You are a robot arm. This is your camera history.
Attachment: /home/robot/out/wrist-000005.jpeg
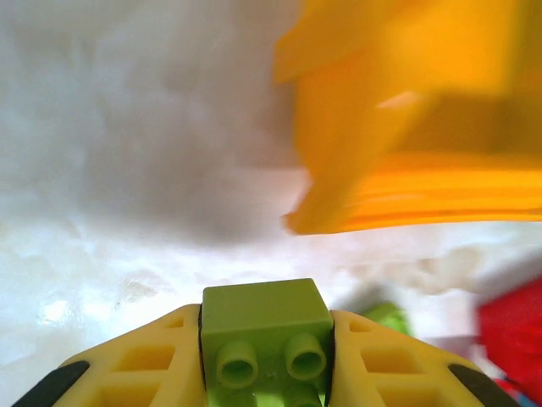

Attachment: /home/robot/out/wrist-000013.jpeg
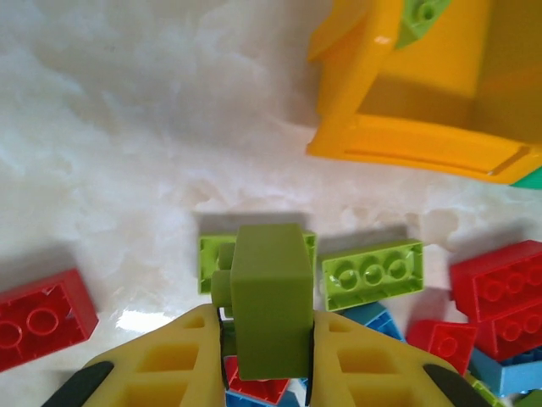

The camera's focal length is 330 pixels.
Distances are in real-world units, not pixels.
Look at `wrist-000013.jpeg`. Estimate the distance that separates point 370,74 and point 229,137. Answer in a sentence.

The distance separating point 370,74 and point 229,137 is roughly 3.3 inches.

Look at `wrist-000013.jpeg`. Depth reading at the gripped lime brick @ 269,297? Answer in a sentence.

From where the picture was taken, the gripped lime brick @ 269,297 is about 3.0 inches away.

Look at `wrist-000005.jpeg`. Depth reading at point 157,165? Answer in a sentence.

Measured from the camera, point 157,165 is 4.8 inches away.

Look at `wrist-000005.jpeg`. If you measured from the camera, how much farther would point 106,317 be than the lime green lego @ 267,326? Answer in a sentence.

Depth-wise, point 106,317 exceeds the lime green lego @ 267,326 by 2.3 inches.

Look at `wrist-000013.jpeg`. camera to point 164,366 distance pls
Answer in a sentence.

The depth at point 164,366 is 2.8 inches.

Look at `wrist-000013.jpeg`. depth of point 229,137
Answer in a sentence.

Relative to the camera, point 229,137 sits at a depth of 7.0 inches.

